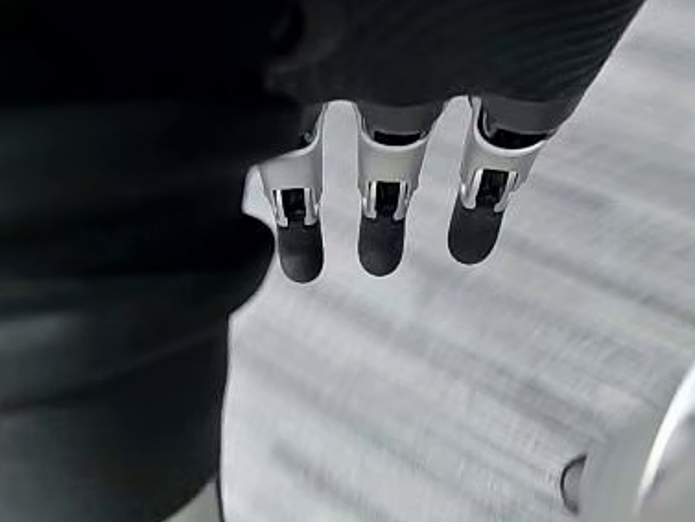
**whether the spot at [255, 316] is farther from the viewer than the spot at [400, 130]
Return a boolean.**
True

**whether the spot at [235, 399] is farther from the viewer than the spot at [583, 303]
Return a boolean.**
True

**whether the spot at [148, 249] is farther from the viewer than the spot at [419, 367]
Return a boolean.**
False

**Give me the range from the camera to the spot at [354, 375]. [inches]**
22.9 inches.

